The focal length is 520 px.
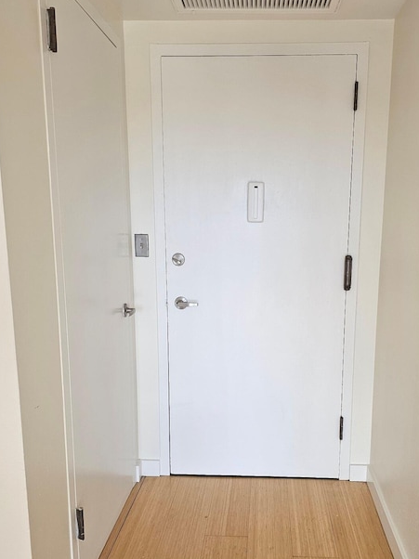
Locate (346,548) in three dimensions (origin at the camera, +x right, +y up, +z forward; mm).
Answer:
(556, -1097, 2006)

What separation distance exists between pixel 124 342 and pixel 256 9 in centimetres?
152

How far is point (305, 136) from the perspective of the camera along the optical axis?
239 centimetres

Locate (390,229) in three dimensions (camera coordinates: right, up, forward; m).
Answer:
(0.79, 0.21, 2.24)

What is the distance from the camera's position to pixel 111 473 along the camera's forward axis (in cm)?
217

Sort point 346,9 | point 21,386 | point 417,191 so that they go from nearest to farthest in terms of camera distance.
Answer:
point 21,386 < point 417,191 < point 346,9

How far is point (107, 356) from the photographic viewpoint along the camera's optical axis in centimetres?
211

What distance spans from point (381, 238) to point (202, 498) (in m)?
1.49

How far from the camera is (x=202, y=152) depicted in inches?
96.4

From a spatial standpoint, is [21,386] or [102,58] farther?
[102,58]

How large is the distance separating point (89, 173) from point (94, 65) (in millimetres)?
412

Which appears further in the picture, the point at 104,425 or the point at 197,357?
the point at 197,357

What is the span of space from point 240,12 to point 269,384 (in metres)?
1.66

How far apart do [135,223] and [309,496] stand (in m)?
1.55

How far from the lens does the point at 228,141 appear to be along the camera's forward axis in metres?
2.43

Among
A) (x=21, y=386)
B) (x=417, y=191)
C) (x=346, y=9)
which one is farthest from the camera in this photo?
(x=346, y=9)

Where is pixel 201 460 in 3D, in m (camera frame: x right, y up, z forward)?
(-0.04, -0.93, 2.61)

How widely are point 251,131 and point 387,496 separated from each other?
5.66ft

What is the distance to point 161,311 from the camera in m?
2.56

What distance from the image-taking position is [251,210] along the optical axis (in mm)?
2442

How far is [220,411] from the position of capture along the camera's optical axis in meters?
2.57

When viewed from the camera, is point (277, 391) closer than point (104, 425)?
No

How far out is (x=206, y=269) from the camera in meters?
2.51
